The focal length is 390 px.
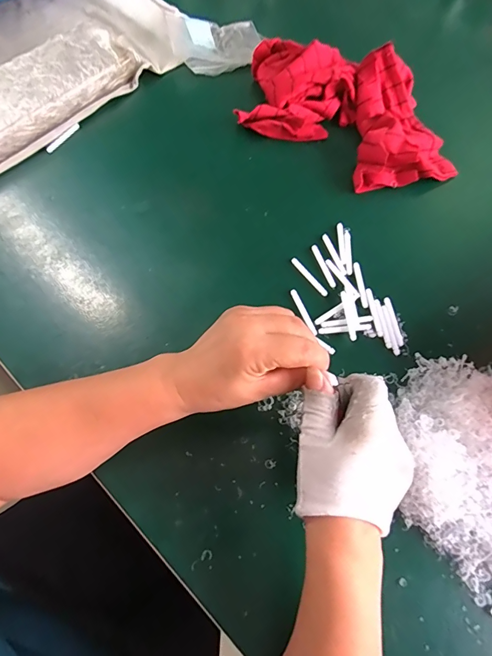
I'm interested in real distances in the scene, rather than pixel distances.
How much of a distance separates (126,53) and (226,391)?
1.715 feet

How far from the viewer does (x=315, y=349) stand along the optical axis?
29.3cm

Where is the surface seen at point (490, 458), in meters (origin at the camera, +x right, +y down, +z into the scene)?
(0.222, 0.119, 0.352)

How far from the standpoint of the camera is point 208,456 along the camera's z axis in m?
0.370

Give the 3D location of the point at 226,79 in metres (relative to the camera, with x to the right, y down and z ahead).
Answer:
(-0.030, -0.380, 0.591)

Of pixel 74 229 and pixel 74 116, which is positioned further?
pixel 74 116

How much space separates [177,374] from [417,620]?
0.290 m

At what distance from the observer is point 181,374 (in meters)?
0.310

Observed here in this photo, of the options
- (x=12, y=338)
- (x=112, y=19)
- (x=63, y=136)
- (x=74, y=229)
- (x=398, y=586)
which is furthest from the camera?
(x=112, y=19)

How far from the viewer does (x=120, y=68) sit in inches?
21.45

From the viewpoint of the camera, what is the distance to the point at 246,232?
1.553 feet

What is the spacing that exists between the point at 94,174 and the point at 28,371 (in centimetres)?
26.7

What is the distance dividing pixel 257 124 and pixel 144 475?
18.27 inches

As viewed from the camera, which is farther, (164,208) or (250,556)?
(164,208)

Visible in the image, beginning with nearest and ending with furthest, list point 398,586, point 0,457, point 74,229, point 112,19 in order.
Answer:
1. point 0,457
2. point 398,586
3. point 74,229
4. point 112,19

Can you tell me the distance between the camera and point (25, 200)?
473mm

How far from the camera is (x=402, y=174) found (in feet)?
1.692

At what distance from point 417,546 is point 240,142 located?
1.729ft

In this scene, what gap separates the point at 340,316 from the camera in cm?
43.5

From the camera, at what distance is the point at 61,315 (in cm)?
41.8

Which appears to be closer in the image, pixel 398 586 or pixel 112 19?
pixel 398 586

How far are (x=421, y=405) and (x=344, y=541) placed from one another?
18.3cm

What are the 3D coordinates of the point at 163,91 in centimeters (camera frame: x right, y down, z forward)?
(-12.3, -35.2, 57.6)
